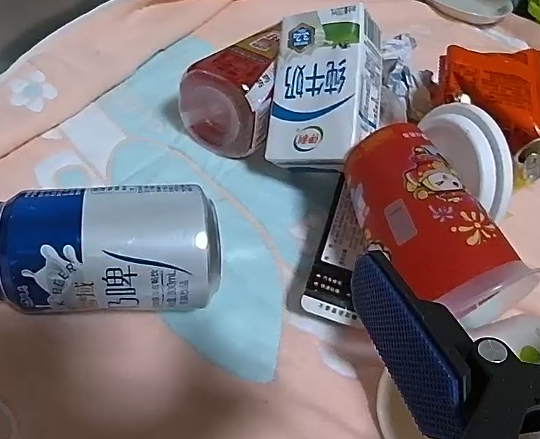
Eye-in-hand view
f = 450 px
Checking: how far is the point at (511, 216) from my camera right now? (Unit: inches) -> Approximately 13.0 inches.
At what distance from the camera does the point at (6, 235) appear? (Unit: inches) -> Approximately 7.1 inches.
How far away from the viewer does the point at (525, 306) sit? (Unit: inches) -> Approximately 10.8 inches.
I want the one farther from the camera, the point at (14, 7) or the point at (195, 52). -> The point at (195, 52).
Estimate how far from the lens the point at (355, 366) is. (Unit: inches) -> Approximately 9.4 inches.
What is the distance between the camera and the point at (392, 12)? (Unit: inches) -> Approximately 22.1 inches.
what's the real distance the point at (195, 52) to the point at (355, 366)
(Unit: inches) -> Approximately 13.1 inches.
